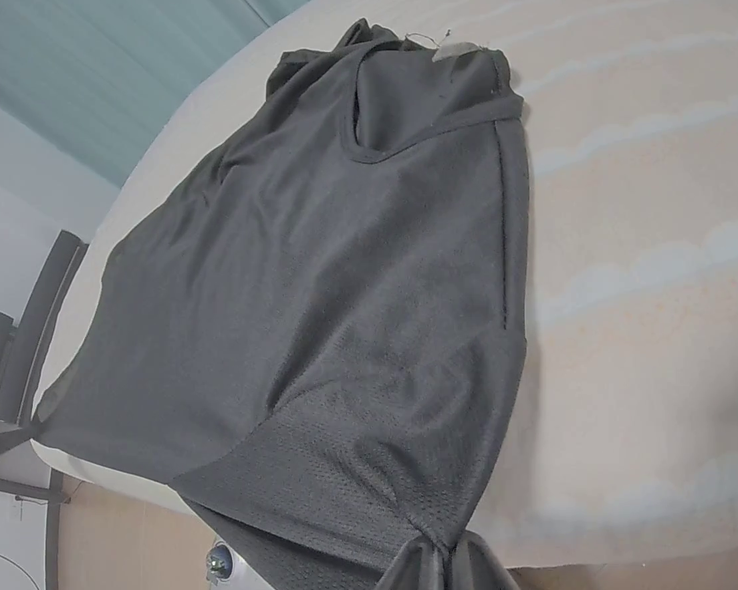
1. Between pixel (420, 466) and pixel (697, 277), what's the distance in centimetres? A rough figure will do. Answer in a sentence.
A string stretched from pixel (420, 466) to pixel (697, 277) would measure 12 cm.
2. What's the z-distance of pixel (589, 494) from the camera in centimetres? A rough figure will do. Answer in a sentence.
From the viewpoint of this photo, pixel (589, 494) is 8 cm away.
3. Find the distance between pixel (359, 100) and the camera. (in centimetres) A rough figure will do. Answer in a sentence.
Measured from the camera, pixel (359, 100) is 25 cm away.
4. At what distance from the camera does pixel (420, 466) appear in centimetres? A rough figure will do. Answer in a sentence.
The camera sees pixel (420, 466) at a depth of 10 cm.
5. Where along the depth axis is pixel (697, 170), counting from the camera in centimetres? A rough figure will do. Answer in a sentence.
Pixel (697, 170) is at a depth of 10 cm.
